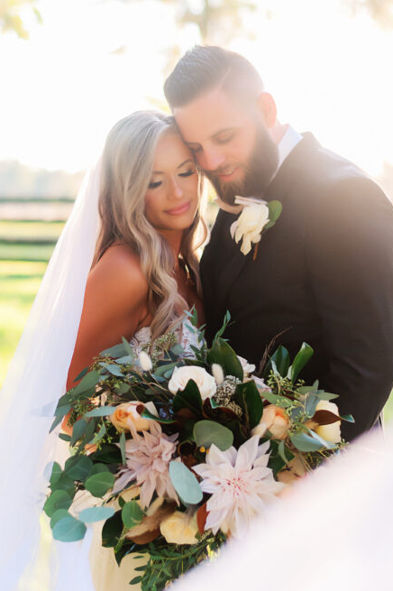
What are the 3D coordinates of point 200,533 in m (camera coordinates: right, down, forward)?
(0.01, 0.61, 2.08)

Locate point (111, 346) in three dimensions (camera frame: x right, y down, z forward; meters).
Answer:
(-0.28, 0.17, 2.73)

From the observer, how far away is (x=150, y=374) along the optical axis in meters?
2.20

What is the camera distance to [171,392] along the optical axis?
2113mm

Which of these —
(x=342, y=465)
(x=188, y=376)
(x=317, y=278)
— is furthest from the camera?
(x=317, y=278)

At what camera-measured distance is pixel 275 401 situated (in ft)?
6.92

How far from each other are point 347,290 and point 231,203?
615 mm

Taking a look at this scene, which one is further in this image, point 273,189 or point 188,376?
point 273,189

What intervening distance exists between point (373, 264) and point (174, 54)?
56.8 ft

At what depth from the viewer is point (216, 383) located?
213 cm

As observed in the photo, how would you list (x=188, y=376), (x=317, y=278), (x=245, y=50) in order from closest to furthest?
(x=188, y=376) → (x=317, y=278) → (x=245, y=50)

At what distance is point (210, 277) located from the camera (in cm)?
306

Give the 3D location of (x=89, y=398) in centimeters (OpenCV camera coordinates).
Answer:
(-30, 29, 230)

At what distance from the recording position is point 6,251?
20.8 meters

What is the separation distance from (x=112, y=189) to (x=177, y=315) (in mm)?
494

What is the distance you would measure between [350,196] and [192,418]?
942mm

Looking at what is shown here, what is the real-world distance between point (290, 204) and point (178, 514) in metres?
1.16

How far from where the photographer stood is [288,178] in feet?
9.24

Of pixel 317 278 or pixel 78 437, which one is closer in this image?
pixel 78 437

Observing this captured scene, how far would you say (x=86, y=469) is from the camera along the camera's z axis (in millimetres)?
2174

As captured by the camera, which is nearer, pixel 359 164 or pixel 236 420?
pixel 236 420

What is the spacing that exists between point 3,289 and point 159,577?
13.0 metres

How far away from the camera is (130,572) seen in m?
2.49
